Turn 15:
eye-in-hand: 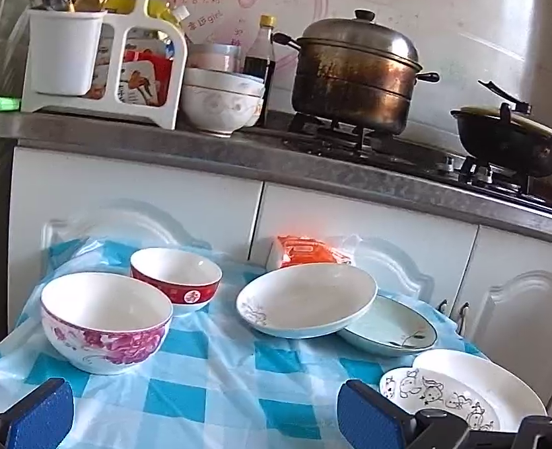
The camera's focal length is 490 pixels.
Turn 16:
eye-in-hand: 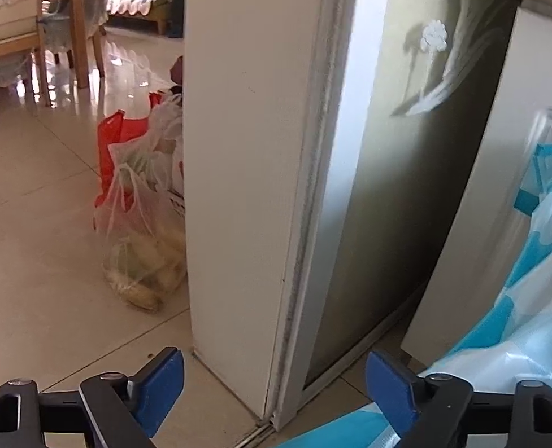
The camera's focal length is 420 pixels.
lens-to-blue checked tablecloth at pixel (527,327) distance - 0.177 m.
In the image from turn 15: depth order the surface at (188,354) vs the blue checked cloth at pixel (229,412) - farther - The surface at (188,354).
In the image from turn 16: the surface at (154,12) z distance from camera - 3.642 m.
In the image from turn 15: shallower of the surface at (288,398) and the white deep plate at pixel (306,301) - The surface at (288,398).
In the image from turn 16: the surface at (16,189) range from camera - 1.454 m.
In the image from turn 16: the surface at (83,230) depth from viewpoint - 1.275 m.
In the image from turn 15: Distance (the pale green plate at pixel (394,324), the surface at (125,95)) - 0.532 m.
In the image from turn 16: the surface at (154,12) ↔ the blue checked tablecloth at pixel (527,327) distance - 4.278 m.
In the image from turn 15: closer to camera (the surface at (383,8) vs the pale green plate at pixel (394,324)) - The pale green plate at pixel (394,324).
